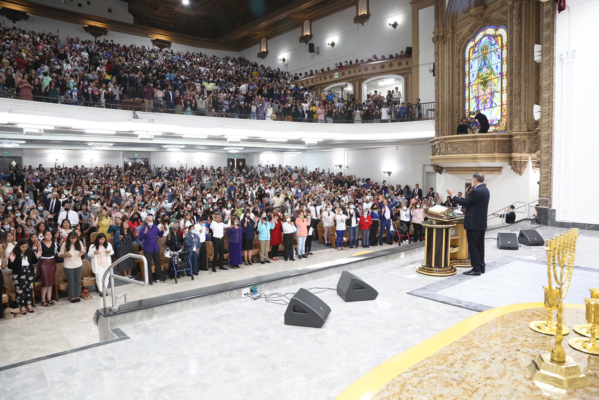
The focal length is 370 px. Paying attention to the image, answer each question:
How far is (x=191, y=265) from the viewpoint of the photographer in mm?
8414

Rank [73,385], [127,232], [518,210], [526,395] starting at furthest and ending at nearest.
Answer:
[518,210] → [127,232] → [73,385] → [526,395]

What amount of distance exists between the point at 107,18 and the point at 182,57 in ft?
19.9

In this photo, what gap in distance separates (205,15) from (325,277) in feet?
85.2

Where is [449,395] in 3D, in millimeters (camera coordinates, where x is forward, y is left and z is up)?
(2193, -880, -1142)

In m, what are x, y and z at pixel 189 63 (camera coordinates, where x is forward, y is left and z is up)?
(20.89, 6.12, 7.62)

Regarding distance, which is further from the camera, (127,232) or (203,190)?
(203,190)

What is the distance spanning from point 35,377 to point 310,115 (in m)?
15.0

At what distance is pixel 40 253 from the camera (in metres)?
6.63

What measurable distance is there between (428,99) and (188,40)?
18.2 metres

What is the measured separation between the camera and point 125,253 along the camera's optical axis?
8047 mm

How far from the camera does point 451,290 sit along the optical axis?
4.95m

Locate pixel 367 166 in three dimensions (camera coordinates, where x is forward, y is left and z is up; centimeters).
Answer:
(2253, -410, 199)

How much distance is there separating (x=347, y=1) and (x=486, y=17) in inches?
385

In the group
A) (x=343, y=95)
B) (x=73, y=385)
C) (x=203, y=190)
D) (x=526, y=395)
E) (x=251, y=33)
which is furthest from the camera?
(x=251, y=33)

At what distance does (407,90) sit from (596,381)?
62.8ft

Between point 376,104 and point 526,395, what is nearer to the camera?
point 526,395

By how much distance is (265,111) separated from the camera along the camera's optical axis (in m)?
15.7

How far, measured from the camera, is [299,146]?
70.3ft

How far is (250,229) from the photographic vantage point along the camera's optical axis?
9391 mm

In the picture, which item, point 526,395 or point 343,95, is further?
point 343,95

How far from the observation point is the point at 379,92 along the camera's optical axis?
2272 centimetres

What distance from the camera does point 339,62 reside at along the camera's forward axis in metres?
22.6
